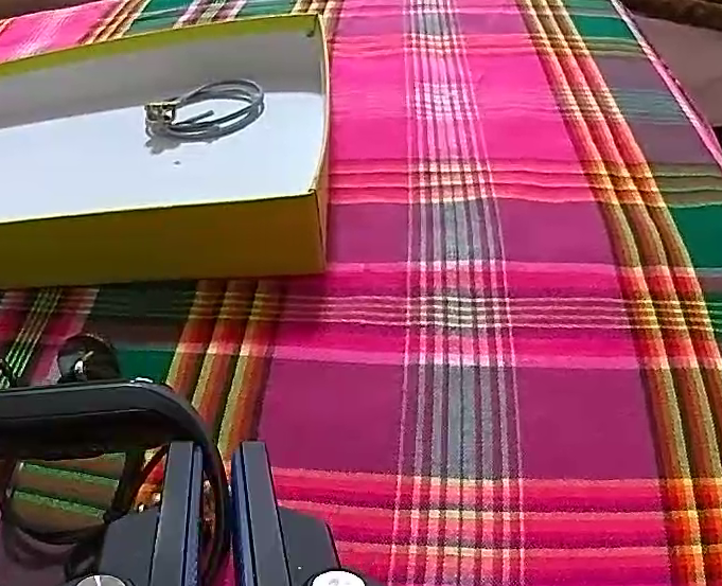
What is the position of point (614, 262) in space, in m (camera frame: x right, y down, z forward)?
(0.088, -0.010, 0.214)

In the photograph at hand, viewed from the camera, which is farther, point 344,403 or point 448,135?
point 448,135

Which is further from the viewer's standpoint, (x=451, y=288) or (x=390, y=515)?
(x=451, y=288)

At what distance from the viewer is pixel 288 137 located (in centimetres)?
27.6

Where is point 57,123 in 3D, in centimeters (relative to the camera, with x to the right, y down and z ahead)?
(-15.4, -9.0, 30.4)

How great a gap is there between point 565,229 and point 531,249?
0.018 metres

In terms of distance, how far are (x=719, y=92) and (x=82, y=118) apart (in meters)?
0.741

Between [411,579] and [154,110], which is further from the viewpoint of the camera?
[154,110]

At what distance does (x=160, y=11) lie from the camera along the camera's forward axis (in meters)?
0.409

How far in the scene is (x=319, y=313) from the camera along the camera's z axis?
20.6 centimetres

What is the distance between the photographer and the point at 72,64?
306 millimetres

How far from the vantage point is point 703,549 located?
0.144 metres

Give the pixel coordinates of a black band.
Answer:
(56, 423)

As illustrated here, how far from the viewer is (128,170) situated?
0.872 ft

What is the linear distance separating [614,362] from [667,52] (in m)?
0.654

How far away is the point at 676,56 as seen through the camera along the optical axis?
685mm

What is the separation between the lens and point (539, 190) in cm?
24.4

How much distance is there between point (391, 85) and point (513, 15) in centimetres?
11.7
